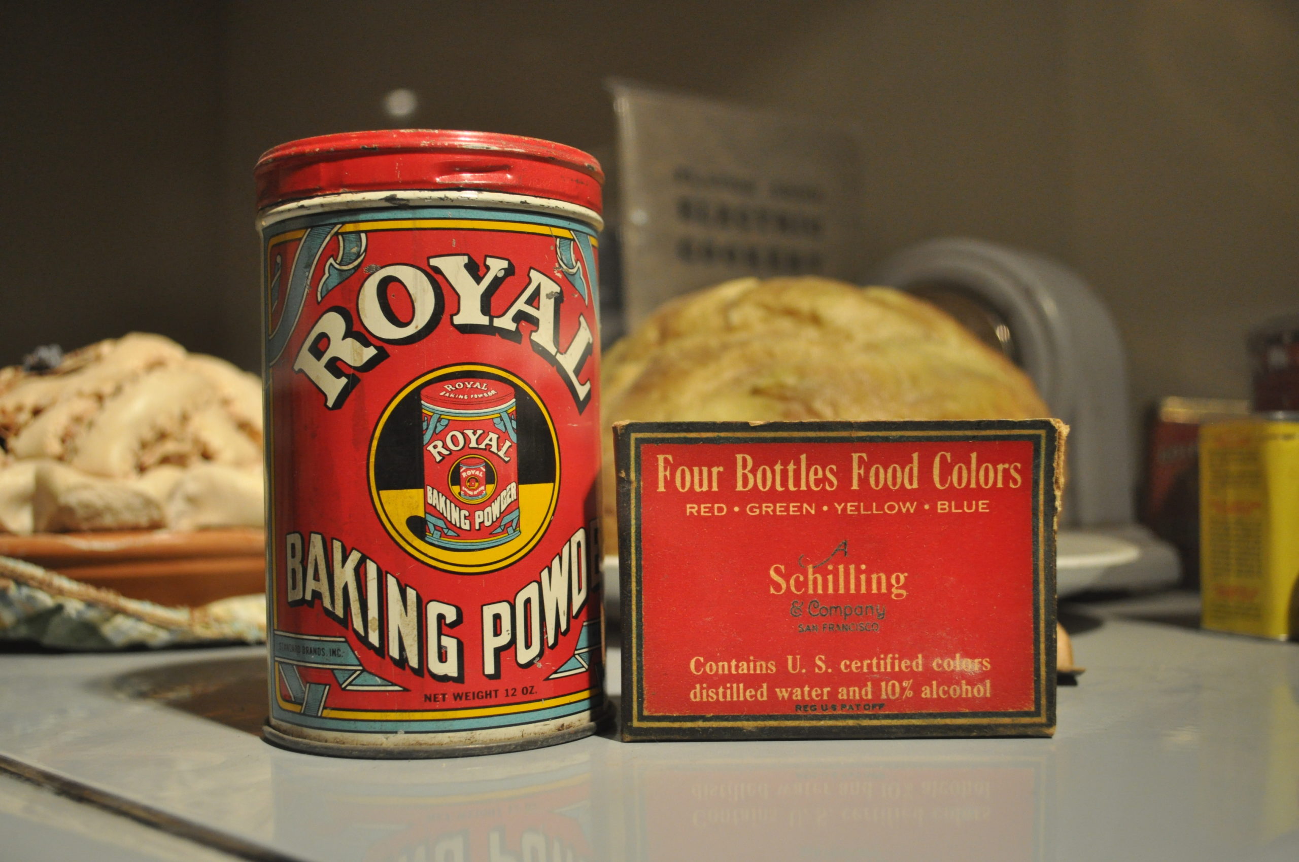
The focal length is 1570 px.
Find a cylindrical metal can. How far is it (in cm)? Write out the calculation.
Position in the image: (433, 441)
Edge pixels: (428, 135), (433, 753)
Span in pixels = sqrt((433 - 428)^2 + (753 - 135)^2) = 618 px
Physical span ≈ 13.2 cm
Depth = focal length * physical span / span in pixels = 1570 * 13.2 / 618 = 33.5 cm
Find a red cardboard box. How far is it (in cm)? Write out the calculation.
Position in the image: (836, 579)
Edge pixels: (622, 583), (1051, 575)
Span in pixels = sqrt((1051 - 622)^2 + (583 - 575)^2) = 429 px
Physical span ≈ 9.5 cm
Depth = focal length * physical span / span in pixels = 1570 * 9.5 / 429 = 34.8 cm
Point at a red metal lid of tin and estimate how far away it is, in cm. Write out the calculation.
Position in the image: (428, 165)
Edge pixels: (259, 165), (599, 168)
Span in pixels = sqrt((599 - 259)^2 + (168 - 165)^2) = 340 px
Physical span ≈ 7.2 cm
Depth = focal length * physical span / span in pixels = 1570 * 7.2 / 340 = 33.2 cm
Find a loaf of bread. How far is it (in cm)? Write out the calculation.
Position in the image: (804, 362)
Edge pixels: (606, 366), (1011, 362)
Span in pixels = sqrt((1011 - 606)^2 + (366 - 362)^2) = 405 px
Physical span ≈ 12.8 cm
Depth = focal length * physical span / span in pixels = 1570 * 12.8 / 405 = 49.6 cm
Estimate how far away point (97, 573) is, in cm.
46.8
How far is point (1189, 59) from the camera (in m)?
0.65
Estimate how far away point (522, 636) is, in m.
0.34
